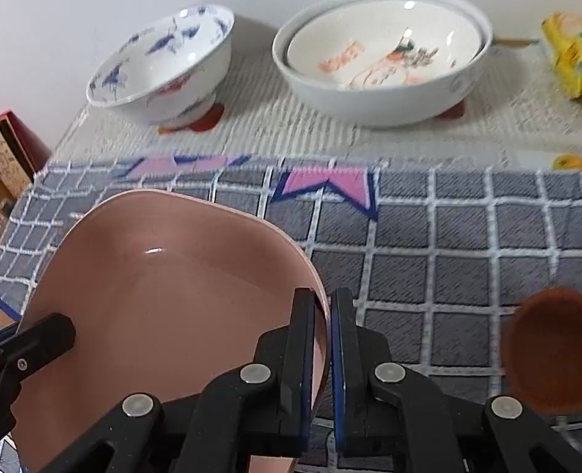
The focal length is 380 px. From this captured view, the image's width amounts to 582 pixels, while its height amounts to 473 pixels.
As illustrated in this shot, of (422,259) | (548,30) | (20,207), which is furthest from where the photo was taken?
(20,207)

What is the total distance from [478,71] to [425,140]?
73 millimetres

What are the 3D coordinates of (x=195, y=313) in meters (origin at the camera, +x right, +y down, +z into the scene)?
(-0.040, 0.032, 0.151)

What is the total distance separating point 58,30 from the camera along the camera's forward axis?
17.22 inches

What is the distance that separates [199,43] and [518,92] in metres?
0.366

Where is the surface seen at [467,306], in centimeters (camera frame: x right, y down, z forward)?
(10.7, 4.5, 21.1)

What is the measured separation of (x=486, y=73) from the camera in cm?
31.6

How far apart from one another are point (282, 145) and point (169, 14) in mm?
264

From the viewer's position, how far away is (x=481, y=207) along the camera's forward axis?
0.781ft

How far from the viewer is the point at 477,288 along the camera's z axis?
0.216 meters

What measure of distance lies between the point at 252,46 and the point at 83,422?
44.0cm

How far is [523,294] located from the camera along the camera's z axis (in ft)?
0.662

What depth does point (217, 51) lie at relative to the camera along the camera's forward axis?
31.4 cm

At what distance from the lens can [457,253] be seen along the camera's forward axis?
0.758 ft

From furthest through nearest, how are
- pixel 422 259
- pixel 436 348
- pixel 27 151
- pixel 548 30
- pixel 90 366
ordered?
pixel 27 151 → pixel 548 30 → pixel 422 259 → pixel 436 348 → pixel 90 366

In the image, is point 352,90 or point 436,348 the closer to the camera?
point 436,348

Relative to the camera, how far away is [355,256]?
0.826 feet

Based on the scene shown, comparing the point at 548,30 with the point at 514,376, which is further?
the point at 548,30

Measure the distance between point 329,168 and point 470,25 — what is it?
0.192 metres

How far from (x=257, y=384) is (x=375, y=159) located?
0.773 ft

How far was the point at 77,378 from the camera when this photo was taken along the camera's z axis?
15.2cm

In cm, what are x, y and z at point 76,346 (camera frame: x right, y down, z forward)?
(-10.6, 5.6, 15.9)

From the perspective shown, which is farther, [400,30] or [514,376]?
[400,30]
